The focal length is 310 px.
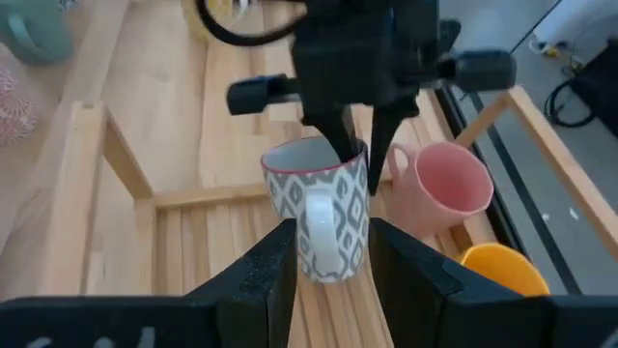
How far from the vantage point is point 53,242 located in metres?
0.172

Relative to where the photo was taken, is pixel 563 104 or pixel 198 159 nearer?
pixel 198 159

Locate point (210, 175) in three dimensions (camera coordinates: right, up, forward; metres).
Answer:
(-0.120, 0.002, 0.396)

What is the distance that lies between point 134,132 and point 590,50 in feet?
10.022

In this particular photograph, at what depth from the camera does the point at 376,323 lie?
0.339 m

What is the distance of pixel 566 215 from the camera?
5.236 feet

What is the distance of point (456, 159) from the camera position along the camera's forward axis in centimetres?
35.8

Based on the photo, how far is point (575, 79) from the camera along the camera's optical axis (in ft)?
6.507

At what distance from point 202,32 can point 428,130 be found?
0.401 metres

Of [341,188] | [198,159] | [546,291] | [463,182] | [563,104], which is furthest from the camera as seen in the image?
[563,104]

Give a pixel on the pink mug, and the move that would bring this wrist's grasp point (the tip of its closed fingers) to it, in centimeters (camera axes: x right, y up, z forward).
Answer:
(439, 188), offset (15.3, 0.5, 27.2)

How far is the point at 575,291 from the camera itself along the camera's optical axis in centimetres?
138.1

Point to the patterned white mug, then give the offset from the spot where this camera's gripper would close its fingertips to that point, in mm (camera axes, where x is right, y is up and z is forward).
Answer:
[318, 208], offset (-3, -2, 96)

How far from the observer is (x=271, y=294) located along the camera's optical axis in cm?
6.2

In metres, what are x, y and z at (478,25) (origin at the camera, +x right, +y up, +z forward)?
(1.355, 1.184, 2.438)

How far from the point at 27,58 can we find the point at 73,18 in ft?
0.385

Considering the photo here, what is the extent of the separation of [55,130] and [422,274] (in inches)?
18.68

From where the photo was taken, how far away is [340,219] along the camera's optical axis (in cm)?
23.0

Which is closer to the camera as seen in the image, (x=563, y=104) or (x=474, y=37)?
(x=563, y=104)
